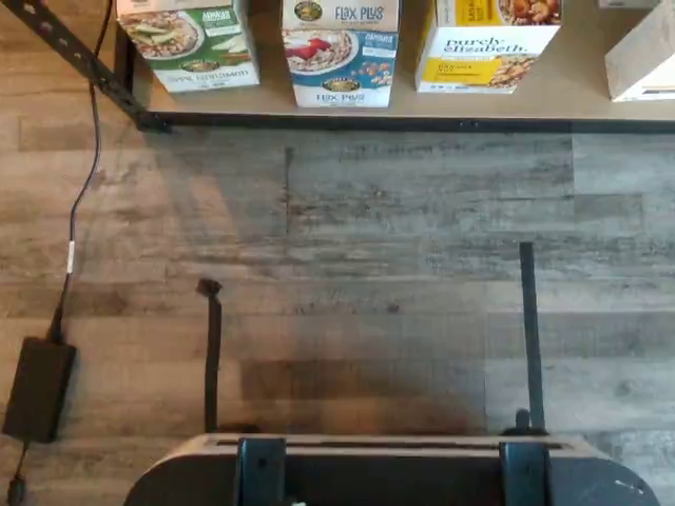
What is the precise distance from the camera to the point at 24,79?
3.191ft

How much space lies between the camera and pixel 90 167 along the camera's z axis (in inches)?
37.66

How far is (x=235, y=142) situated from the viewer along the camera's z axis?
954 millimetres

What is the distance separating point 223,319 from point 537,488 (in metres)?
0.52

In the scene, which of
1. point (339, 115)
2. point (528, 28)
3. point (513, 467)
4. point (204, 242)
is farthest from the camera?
point (204, 242)

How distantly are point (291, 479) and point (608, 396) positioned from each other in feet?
1.77

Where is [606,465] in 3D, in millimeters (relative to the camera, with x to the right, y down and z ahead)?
(233, 180, 574)

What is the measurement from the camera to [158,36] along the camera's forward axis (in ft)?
2.35

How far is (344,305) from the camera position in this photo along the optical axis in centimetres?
93.1

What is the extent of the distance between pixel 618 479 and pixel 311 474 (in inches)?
10.80

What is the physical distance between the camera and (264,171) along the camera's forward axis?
94.9 centimetres

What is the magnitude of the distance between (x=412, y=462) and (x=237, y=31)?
0.50 meters

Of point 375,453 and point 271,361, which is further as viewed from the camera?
point 271,361

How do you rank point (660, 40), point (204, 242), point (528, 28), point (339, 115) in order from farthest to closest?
point (204, 242) → point (339, 115) → point (660, 40) → point (528, 28)

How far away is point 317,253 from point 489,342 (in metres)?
0.28

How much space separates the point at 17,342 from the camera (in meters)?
0.94

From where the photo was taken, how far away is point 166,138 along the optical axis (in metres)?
0.96

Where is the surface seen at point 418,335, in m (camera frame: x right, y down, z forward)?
(0.104, 0.104, 0.924)

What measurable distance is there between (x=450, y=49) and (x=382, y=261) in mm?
325

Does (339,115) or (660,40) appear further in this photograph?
(339,115)

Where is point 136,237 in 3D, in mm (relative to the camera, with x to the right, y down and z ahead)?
(-311, -40, 946)

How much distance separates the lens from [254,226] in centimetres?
94.2

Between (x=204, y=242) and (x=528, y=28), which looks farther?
(x=204, y=242)
